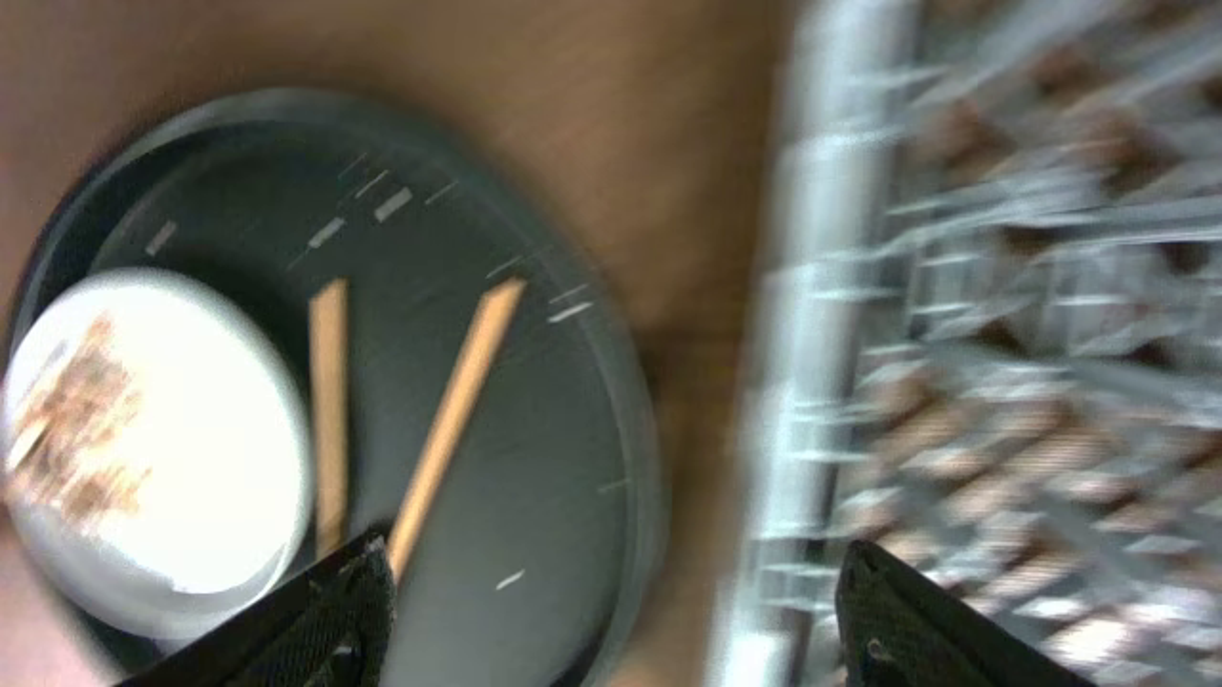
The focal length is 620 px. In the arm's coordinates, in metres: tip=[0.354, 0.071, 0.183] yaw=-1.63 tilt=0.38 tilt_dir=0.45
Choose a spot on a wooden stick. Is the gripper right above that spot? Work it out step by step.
Wooden stick: pixel (499, 302)
Spot straight below the gripper: (689, 378)
Gap right in the image ≈ -0.089 m
Gap up in the image ≈ 0.033 m
Image right, in the arm's axes = (cos(yaw), sin(yaw)) = (cos(-1.63), sin(-1.63)) = (-0.059, -0.998)
Image up, in the arm's axes = (-sin(yaw), cos(yaw)) = (0.998, -0.059)
Move = gap right × image right + gap up × image up = -0.089 × (-0.059, -0.998) + 0.033 × (0.998, -0.059) = (0.038, 0.087) m
Target = tip + move = (0.354, 0.071) + (0.038, 0.087) = (0.392, 0.158) m
Length of the move = √(0.038² + 0.087²) = 0.095 m
Lined up (within 0.02 m)? 0.095 ≥ 0.02, so no
